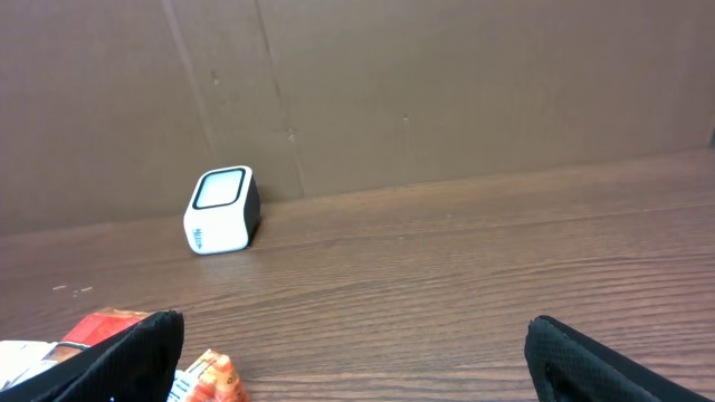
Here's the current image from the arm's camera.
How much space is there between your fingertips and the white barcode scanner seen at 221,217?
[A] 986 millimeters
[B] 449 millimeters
B
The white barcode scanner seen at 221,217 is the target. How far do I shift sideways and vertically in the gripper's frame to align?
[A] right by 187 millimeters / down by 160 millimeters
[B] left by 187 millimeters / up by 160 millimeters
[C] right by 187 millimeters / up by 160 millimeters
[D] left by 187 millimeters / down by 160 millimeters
D
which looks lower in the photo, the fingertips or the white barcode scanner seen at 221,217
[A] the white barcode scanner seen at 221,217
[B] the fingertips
B
